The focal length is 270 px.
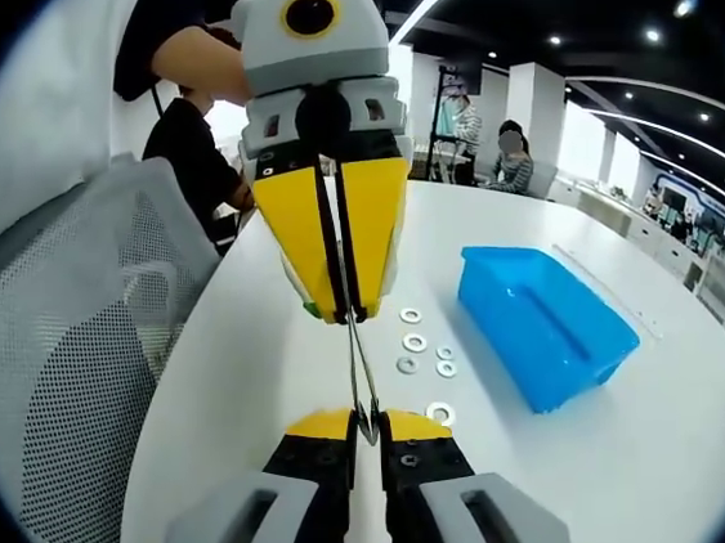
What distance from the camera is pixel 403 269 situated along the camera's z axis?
1.043ft

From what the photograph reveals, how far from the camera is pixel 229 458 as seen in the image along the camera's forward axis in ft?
0.378

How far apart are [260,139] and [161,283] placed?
24.6 centimetres

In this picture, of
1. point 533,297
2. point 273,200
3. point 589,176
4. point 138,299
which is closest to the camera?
point 273,200

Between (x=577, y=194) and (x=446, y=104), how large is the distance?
1.871 metres

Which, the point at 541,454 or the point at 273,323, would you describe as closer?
the point at 541,454

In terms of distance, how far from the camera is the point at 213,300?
243mm

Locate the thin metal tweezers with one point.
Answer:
[358, 366]

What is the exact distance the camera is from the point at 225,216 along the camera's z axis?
2.289 ft

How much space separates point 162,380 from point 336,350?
5.61 inches

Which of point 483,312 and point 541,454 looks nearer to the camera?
point 541,454

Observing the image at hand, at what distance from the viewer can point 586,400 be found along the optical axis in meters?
0.148

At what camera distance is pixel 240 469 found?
111 millimetres

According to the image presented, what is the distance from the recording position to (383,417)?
97 millimetres

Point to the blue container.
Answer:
[544,324]

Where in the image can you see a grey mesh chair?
(75, 360)

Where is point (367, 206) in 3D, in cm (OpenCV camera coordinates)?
(0.1, -1.8, 7.5)

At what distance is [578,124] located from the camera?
3348 millimetres

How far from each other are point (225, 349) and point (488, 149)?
461.0 cm

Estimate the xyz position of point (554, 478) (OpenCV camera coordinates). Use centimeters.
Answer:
(12.0, 12.8, 10.0)
